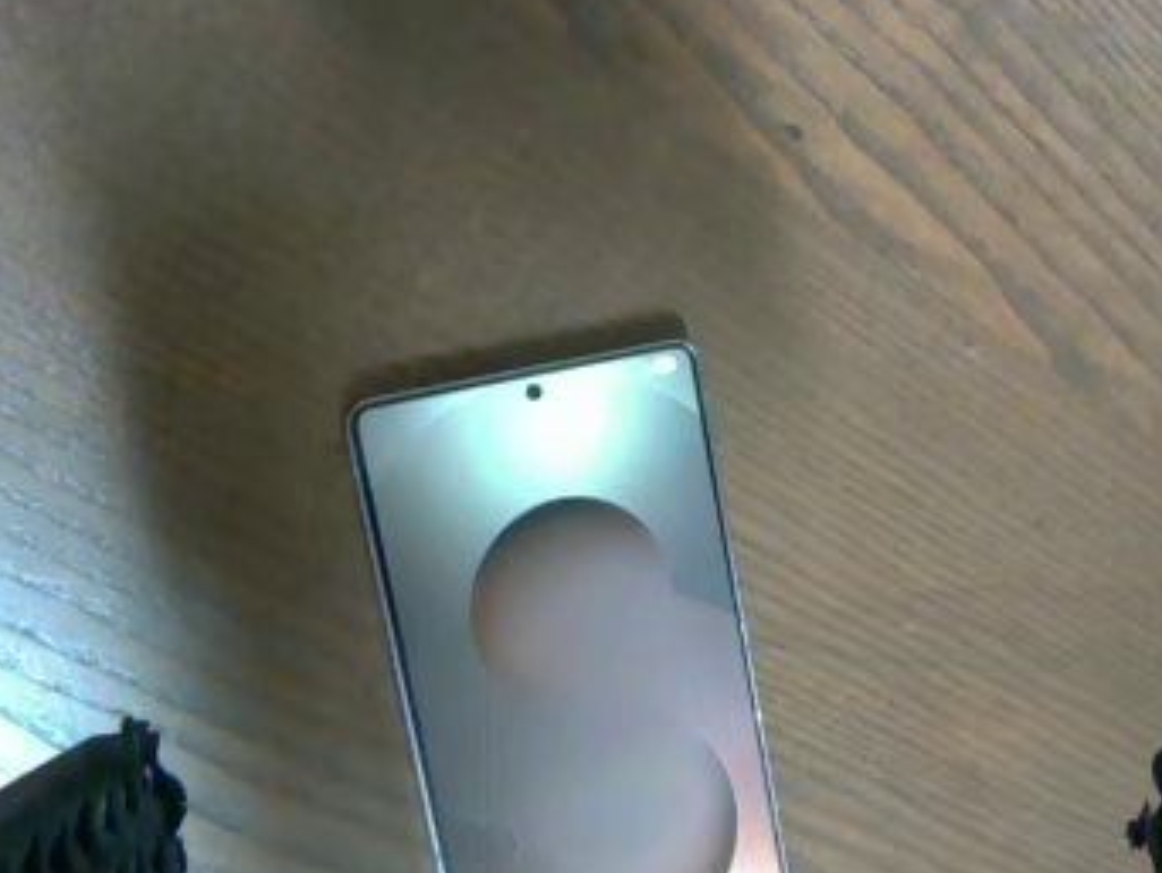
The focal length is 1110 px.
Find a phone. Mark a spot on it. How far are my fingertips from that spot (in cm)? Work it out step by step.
Where the fingertips would meet: pixel (672, 807), depth: about 9.5 cm
Phone: pixel (535, 470), depth: about 23.2 cm
Forward = object depth - fingertip depth = 23.2 - 9.5 = 13.7 cm
Right of the fingertips: about -3.0 cm
Down from the fingertips: about -2.2 cm
Total distance = sqrt(forward^2 + right^2 + down^2) = sqrt(13.7^2 + (-3.0)^2 + (-2.2)^2) = 14.2 cm
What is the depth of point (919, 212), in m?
0.29
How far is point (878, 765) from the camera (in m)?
0.28
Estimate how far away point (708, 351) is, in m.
0.26
